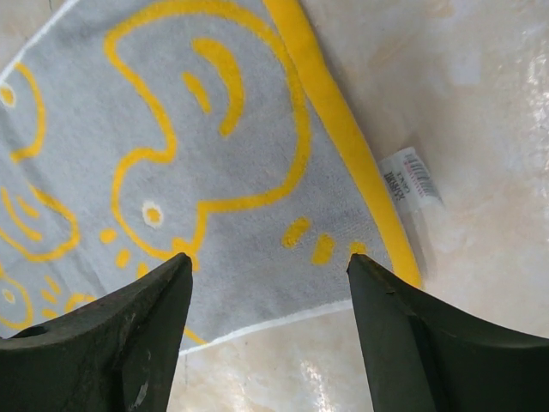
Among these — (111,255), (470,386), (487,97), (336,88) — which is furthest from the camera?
(111,255)

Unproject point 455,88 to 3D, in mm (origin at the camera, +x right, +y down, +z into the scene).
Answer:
(79, -51, 159)

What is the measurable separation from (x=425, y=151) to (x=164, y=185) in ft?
0.525

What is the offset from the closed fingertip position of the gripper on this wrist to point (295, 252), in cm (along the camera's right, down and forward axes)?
(1.3, 0.6, 7.1)

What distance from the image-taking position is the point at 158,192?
24.7cm

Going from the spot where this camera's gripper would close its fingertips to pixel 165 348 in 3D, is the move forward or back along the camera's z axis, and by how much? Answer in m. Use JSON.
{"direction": "back", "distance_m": 0.036}

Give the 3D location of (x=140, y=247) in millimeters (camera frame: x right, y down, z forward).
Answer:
(-98, 30, 272)

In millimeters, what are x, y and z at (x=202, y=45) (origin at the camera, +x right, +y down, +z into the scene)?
(-38, -86, 200)

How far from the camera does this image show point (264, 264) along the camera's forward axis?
0.761 ft

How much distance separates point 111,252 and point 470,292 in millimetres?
247

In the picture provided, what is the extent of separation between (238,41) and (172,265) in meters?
0.125

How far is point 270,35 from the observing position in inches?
7.23

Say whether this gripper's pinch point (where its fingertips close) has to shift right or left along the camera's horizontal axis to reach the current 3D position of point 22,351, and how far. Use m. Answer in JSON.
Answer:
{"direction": "left", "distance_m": 0.033}

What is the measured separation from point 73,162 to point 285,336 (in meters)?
0.194

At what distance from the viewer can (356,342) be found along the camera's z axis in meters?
0.224

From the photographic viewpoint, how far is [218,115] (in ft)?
0.689

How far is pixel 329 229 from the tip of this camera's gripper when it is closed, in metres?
0.066

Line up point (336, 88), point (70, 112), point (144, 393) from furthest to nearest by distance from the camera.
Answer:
point (70, 112) > point (336, 88) > point (144, 393)

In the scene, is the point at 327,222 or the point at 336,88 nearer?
the point at 336,88

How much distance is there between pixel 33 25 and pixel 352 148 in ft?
0.734

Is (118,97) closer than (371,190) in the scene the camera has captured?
No

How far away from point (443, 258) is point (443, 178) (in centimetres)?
4.2

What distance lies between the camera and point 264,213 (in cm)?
21.9

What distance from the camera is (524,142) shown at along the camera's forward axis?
0.155 m

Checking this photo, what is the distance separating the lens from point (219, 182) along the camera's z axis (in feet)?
0.739

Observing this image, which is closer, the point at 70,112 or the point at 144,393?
the point at 144,393

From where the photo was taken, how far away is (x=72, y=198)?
284 millimetres
